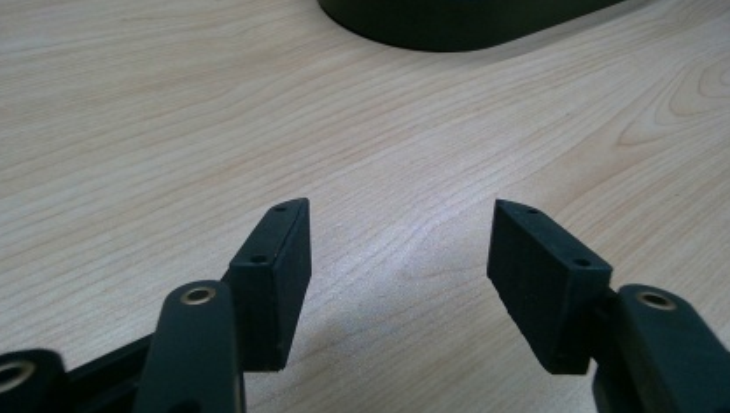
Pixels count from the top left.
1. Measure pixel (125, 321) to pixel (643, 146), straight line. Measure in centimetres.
22.5 centimetres.
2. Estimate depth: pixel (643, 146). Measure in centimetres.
17.9 centimetres.
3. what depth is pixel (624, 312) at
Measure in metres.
0.062 metres.
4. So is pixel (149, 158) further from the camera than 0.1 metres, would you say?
Yes.
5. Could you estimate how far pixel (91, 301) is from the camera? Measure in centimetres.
12.0 centimetres.
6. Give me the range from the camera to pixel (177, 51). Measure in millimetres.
206 millimetres.
